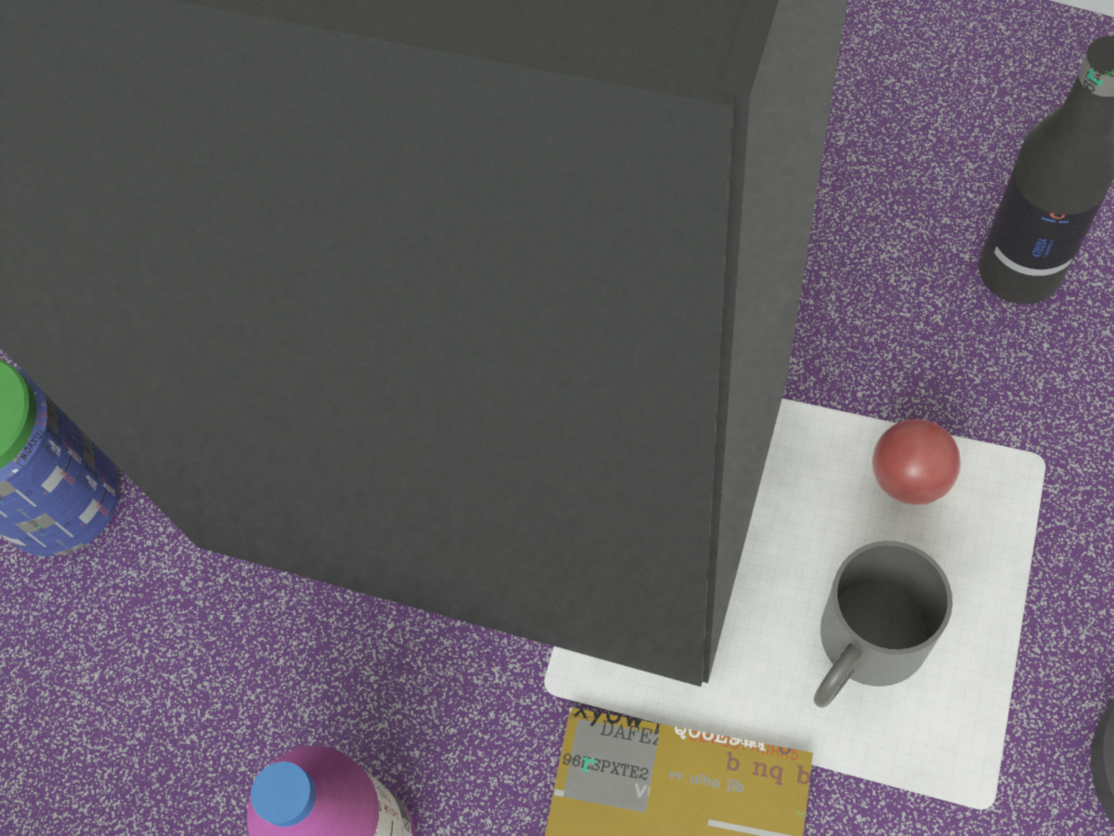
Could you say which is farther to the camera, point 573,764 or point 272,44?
point 573,764

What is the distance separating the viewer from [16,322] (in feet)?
2.035

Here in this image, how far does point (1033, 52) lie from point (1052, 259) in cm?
23.5

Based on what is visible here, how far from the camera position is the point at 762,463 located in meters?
0.878

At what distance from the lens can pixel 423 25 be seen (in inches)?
13.47

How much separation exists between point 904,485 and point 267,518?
0.402 m

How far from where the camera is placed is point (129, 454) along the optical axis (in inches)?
30.18

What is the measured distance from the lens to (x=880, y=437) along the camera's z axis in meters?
0.884

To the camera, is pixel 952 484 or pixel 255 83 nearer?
pixel 255 83

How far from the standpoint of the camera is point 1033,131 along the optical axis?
33.08 inches

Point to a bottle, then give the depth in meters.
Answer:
(1055,188), 0.831 meters

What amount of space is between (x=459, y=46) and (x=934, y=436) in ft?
1.954

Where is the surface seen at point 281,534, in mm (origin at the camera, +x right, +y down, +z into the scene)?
(-170, 72, 828)

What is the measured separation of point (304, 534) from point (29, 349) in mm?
218

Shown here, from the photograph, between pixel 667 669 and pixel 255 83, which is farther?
pixel 667 669

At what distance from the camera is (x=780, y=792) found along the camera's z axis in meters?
0.817

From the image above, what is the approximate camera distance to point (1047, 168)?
0.827m

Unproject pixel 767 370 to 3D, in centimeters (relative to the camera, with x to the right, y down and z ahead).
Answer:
(10.6, -2.4, 67.3)
